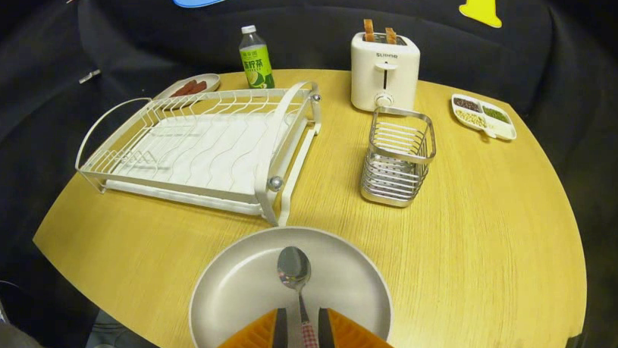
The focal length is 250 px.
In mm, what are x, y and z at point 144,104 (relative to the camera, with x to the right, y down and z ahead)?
(-681, -375, 849)

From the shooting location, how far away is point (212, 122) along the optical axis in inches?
18.45

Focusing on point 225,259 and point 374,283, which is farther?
point 225,259

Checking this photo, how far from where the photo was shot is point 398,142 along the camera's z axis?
32.8cm

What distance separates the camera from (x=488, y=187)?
0.300 meters

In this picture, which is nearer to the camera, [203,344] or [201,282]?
[203,344]

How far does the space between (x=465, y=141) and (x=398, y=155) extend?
25.4 cm

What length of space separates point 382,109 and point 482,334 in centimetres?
31.4

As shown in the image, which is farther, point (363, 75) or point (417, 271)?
point (363, 75)

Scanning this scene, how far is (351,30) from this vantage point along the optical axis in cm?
60.4

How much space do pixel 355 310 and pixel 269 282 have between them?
0.090 meters

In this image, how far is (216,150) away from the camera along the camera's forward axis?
40.0 centimetres

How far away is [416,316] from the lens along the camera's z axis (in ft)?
0.598

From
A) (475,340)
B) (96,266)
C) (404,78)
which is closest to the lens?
(475,340)

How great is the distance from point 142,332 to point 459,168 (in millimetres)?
505

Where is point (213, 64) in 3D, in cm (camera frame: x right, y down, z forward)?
(-32.3, -45.8, 74.8)

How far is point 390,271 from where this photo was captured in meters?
0.225

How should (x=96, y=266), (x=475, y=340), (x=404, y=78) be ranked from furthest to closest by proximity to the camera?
(x=404, y=78), (x=96, y=266), (x=475, y=340)

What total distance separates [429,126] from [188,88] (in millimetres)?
634

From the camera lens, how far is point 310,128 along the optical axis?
16.58 inches

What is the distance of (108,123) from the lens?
2.400 ft

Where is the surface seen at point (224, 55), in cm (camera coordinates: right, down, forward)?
(-27.3, -47.5, 71.6)

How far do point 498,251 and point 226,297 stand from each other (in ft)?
1.046
